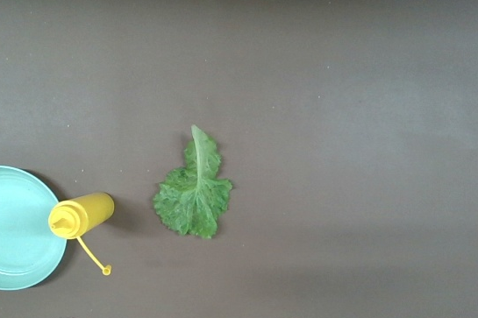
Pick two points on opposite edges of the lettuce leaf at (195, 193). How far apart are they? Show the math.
True size: about 14.0 cm
Opposite edges: (174, 230), (219, 153)
Size in pixels = sqrt((219 - 174)^2 + (230 - 153)^2) = 89 px
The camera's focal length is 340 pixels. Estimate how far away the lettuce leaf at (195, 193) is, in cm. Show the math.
Depth = focal length * true size / size in pixels = 340 * 14.0 / 89 = 53.5 cm
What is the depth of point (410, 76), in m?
0.517
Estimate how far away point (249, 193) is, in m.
0.542
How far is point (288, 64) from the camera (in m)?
0.515
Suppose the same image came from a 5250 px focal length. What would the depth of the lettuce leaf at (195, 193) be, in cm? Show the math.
Depth = focal length * true size / size in pixels = 5250 * 14.0 / 89 = 825.8 cm
